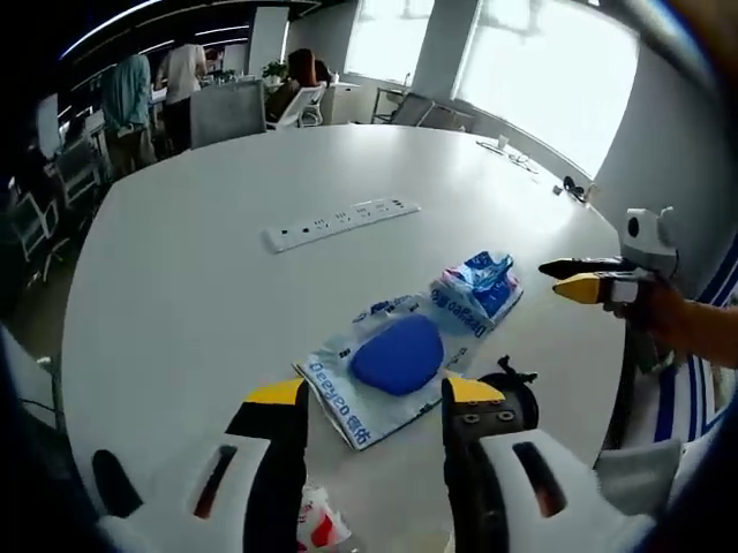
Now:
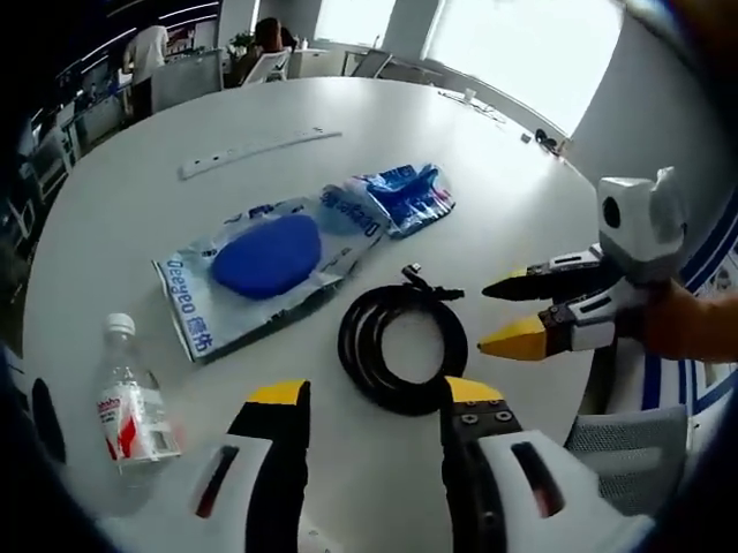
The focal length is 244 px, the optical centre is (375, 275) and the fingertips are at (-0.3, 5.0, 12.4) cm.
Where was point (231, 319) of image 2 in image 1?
[382, 415]
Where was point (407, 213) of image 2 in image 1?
[495, 308]
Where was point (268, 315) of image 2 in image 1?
[415, 409]
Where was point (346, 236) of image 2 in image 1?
[460, 336]
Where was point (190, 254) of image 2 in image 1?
[329, 356]
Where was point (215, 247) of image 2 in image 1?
[348, 346]
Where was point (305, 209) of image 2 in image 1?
[420, 307]
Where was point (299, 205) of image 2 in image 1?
[414, 303]
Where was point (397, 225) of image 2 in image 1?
[489, 319]
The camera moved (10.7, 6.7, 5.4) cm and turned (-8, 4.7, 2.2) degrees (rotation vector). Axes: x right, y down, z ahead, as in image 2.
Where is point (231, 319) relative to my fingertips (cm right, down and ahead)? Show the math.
Match in image 1: (382, 415)
Lens distortion: too large to triangulate
Estimated depth ~ 16.7 cm
Right of the camera ~ -11.5 cm
Down from the camera ~ 3.5 cm
Offset = (right, down, depth) - fingertips = (-11.5, 3.5, 16.7) - (-0.3, 5.0, 12.4) = (-11.2, -1.5, 4.3) cm
If I closed now, would that point be between the fingertips? no
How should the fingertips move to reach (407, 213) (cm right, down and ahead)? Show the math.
Match in image 1: (495, 308)
Lens distortion: too large to triangulate
Estimated depth ~ 28.0 cm
Right of the camera ~ 3.8 cm
Down from the camera ~ -7.3 cm
Offset = (right, down, depth) - fingertips = (3.8, -7.3, 28.0) - (-0.3, 5.0, 12.4) = (4.1, -12.3, 15.6) cm
If I closed now, would that point be between the fingertips? no
